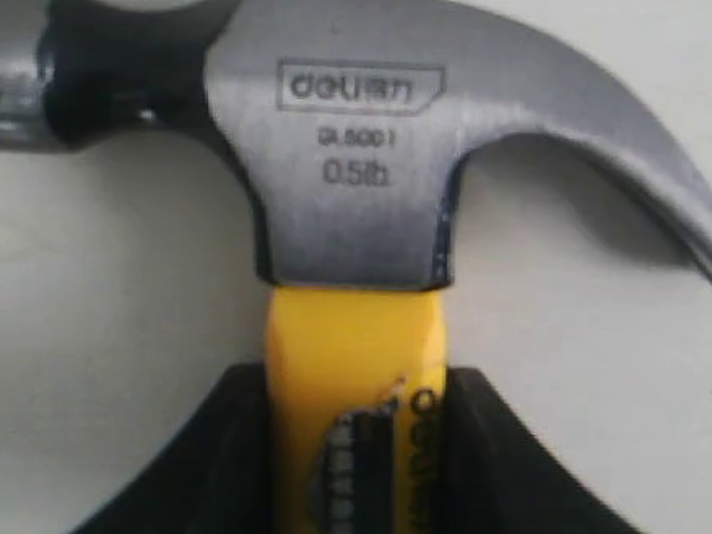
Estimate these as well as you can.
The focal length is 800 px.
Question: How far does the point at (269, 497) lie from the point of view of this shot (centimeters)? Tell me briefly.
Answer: Roughly 10.9 cm from the viewpoint.

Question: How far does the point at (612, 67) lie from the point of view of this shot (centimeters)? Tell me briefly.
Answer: Roughly 11.8 cm from the viewpoint.

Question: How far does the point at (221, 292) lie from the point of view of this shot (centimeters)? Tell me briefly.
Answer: Roughly 12.5 cm from the viewpoint.

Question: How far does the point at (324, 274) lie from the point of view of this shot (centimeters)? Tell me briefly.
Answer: Roughly 9.1 cm from the viewpoint.

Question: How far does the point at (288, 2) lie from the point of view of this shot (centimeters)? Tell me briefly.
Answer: Roughly 8.5 cm from the viewpoint.

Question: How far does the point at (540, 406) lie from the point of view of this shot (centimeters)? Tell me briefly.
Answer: Roughly 12.9 cm from the viewpoint.

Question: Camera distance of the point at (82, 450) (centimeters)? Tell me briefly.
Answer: About 13.1 cm from the camera.

